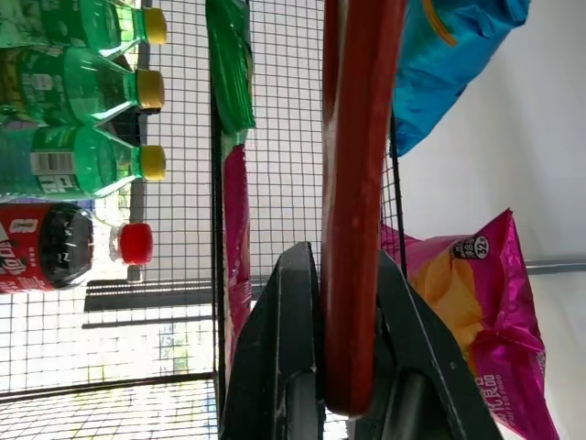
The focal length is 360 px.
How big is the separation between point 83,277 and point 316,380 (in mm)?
235

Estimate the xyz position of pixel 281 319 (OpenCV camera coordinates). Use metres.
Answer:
(-0.002, 0.019, 0.068)

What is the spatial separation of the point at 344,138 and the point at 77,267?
0.24m

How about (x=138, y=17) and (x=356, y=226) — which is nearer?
(x=356, y=226)

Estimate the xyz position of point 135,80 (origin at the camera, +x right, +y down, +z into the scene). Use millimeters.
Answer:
(-125, -111, 287)

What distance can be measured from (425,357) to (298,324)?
0.02 meters

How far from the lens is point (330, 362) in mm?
60

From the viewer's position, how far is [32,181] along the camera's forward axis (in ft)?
0.85

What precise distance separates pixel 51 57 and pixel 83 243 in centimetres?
13.6

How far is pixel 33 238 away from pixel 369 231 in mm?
235

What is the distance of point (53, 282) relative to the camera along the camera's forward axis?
0.752 feet

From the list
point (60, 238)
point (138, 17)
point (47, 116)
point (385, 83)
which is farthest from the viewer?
point (138, 17)

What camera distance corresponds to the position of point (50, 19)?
272 mm

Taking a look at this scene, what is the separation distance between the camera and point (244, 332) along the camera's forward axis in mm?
67

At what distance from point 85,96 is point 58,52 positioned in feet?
0.11

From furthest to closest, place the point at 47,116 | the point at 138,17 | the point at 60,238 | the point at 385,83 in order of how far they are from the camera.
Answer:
the point at 138,17 → the point at 47,116 → the point at 60,238 → the point at 385,83

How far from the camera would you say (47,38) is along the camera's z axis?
10.89 inches

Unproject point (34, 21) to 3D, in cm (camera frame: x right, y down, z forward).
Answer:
(-19.6, -15.0, 27.1)

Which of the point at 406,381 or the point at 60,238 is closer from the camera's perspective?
the point at 406,381

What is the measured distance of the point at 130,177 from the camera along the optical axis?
29.6cm

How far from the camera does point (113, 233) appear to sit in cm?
25.0

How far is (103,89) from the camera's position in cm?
27.7

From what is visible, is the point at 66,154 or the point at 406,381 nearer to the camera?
the point at 406,381
